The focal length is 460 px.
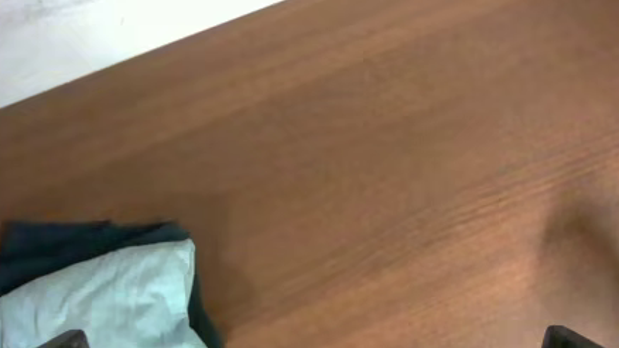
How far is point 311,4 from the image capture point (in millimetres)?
690

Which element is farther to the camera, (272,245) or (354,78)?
(354,78)

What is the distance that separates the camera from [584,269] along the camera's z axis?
0.513 metres

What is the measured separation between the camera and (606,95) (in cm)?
59.6

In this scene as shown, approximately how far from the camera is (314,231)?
553 mm

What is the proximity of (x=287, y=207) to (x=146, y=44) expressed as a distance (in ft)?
1.051

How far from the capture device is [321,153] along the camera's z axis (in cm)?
59.3

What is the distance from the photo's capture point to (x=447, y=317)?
0.503 m

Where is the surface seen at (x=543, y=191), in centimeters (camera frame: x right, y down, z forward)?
(28.5, 2.2, 55.0)

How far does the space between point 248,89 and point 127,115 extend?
0.552 ft

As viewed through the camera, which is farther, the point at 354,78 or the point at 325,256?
the point at 354,78

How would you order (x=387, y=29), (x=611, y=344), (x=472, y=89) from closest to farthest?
(x=611, y=344)
(x=472, y=89)
(x=387, y=29)

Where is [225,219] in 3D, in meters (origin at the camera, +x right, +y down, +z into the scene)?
(-0.103, 0.057, 0.566)

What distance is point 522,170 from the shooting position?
0.563 meters

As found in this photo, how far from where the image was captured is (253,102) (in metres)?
0.630

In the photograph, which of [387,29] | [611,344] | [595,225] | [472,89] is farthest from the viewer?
[387,29]

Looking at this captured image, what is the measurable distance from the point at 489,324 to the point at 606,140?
0.284m

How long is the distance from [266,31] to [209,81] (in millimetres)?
112

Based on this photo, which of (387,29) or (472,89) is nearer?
(472,89)

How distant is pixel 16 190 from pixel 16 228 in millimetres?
61

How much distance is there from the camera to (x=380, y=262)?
1.745 feet

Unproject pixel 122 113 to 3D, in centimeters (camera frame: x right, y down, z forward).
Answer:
(-25.7, -8.2, 63.9)

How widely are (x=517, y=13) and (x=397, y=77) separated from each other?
20.7 cm
